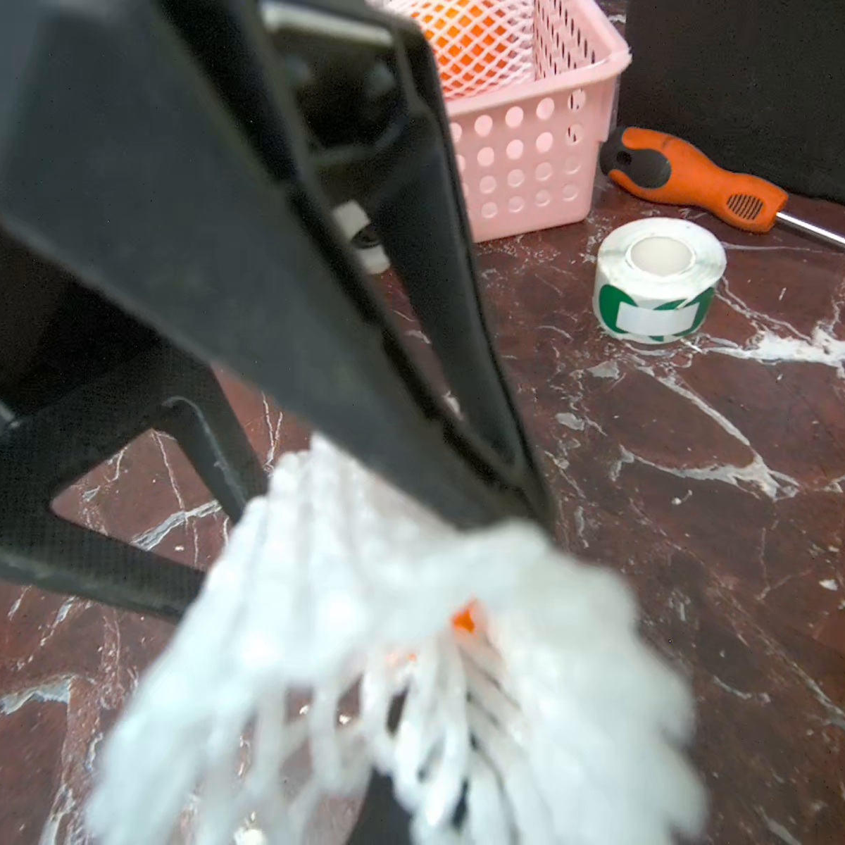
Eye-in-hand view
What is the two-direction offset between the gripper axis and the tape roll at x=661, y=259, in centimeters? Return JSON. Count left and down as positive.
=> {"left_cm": -10.6, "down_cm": -5.0}
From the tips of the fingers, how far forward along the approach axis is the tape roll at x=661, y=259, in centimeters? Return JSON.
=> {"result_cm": 16.9}
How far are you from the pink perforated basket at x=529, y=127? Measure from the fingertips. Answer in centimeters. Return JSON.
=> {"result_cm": 23.0}
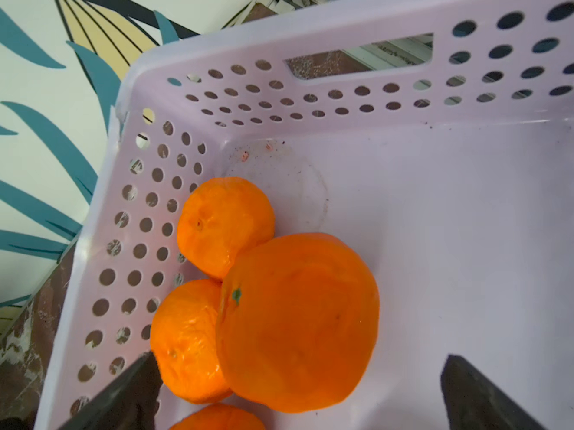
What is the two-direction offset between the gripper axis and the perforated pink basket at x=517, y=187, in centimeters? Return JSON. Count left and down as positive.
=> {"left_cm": -11.3, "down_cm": -2.7}
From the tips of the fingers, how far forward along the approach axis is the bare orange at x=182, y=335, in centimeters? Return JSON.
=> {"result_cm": 5.0}
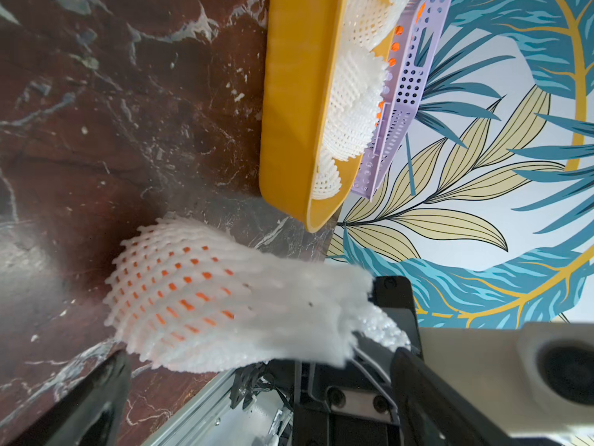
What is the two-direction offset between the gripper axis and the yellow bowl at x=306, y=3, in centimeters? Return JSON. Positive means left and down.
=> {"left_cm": -3.1, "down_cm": -12.4}
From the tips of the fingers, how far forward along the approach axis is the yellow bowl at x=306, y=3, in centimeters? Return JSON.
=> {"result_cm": 15.2}
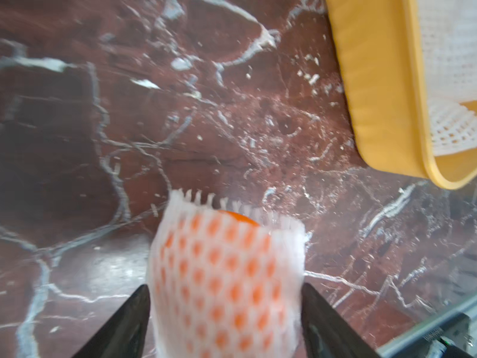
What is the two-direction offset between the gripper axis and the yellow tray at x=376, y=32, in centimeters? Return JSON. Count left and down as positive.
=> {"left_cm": -10.8, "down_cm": -11.0}
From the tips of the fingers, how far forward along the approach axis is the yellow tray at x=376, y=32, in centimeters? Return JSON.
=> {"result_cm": 10.8}
